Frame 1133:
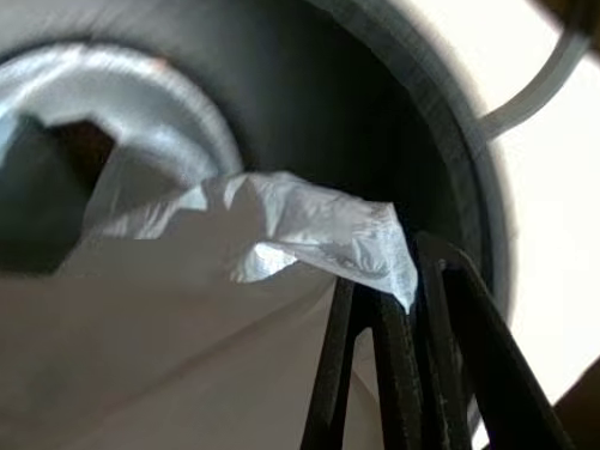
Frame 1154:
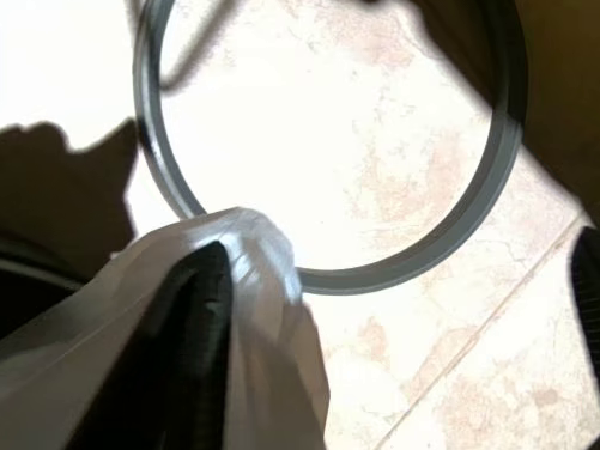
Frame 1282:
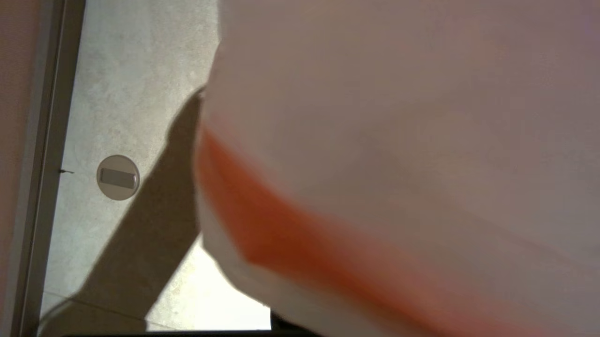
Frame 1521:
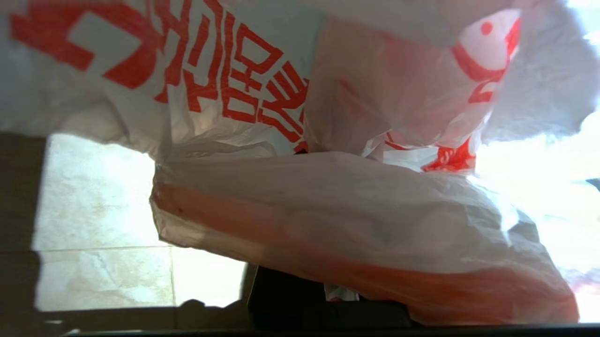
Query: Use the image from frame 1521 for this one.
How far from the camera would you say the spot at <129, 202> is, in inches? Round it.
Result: 15 in
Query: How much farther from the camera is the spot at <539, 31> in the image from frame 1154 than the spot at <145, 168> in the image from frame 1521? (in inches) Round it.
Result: 8 in
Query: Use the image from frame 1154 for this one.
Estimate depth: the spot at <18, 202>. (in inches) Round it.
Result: 18 in
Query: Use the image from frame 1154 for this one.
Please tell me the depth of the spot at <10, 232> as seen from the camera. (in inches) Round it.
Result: 18 in
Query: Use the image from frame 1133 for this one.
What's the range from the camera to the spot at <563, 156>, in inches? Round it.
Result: 25 in
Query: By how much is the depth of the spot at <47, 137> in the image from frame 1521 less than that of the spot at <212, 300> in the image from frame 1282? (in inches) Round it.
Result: 3 in
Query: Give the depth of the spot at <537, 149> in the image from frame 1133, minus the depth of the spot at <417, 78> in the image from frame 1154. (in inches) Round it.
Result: 3 in
